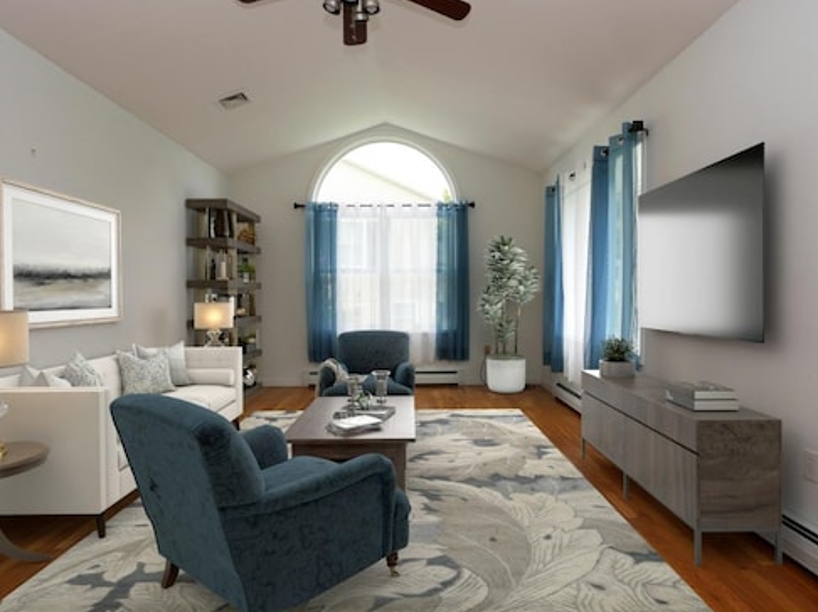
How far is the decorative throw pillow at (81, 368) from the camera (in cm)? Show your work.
Opposite edges: (70, 358), (101, 385)
Actual size: about 23.9 cm
Size in the image = sqrt((101 - 70)^2 + (385 - 358)^2) = 41 px
Focal length: about 600 px
Distance = focal length * actual size / size in the image = 600 * 23.9 / 41 = 349.8 cm
